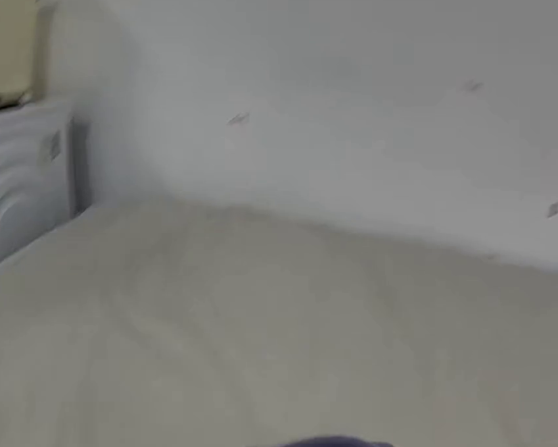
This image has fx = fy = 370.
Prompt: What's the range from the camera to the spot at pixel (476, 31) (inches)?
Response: It's 34.0in away.

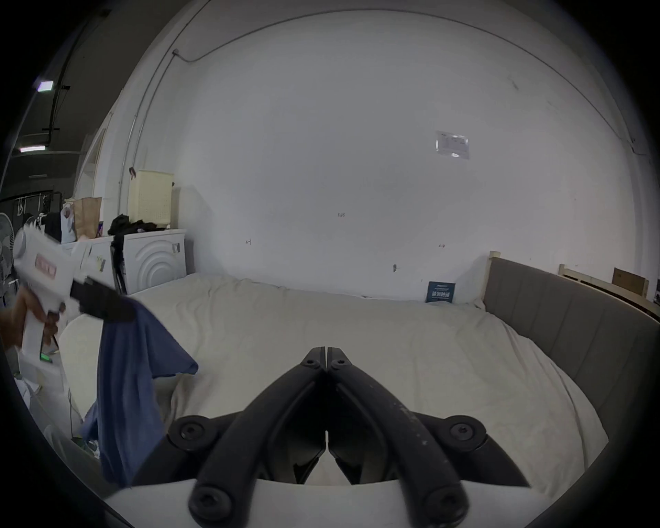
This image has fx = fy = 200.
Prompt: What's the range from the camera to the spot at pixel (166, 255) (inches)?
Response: It's 44.0in away.

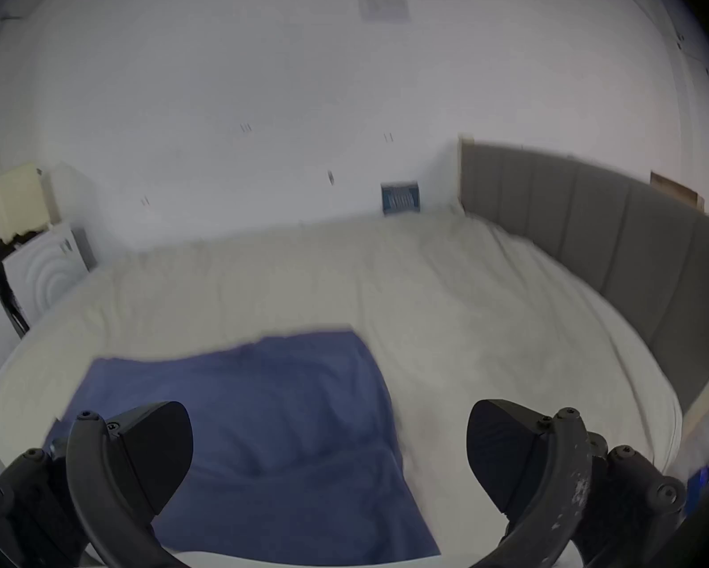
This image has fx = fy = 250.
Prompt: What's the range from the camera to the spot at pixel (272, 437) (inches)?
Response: It's 11.6in away.

